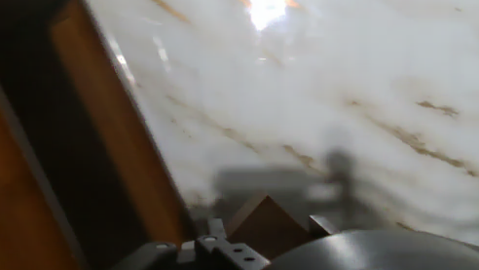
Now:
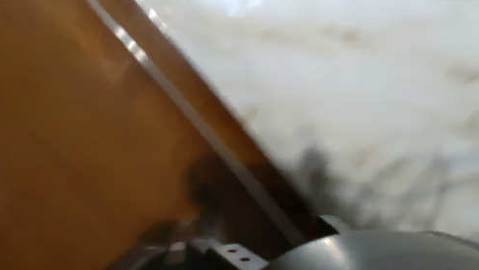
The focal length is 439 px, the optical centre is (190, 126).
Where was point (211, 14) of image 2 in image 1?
[186, 92]
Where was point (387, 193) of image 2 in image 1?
out of view
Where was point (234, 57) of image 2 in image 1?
[196, 139]
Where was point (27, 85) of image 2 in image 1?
out of view
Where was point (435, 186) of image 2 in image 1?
out of view
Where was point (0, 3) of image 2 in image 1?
out of view
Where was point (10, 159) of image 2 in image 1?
out of view
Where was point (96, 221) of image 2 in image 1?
out of view
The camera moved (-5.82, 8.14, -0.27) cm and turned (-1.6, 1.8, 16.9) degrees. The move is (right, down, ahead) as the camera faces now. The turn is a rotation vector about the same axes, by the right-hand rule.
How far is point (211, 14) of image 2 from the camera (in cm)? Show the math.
Match in image 1: (186, 92)
Lens distortion: small
With the camera's turn undone = (186, 92) rotated by (1.6, -1.8, -16.9) degrees = (161, 84)
Parallax in y = 84 − 14 = 70 px
Pixels from centre = 84 − 126 = -42 px
Depth = (focal length × move down − pixels from centre × move ahead) / parallax = (439 × 8.14 − (-42) × (-0.27)) / 70 = (3573.46 − 11.34) / 70 = 3562.12 / 70 = 50.9 cm
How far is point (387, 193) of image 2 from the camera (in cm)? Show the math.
Match in image 1: out of view, so can't triangulate
Estimated depth ≈ 53.8 cm
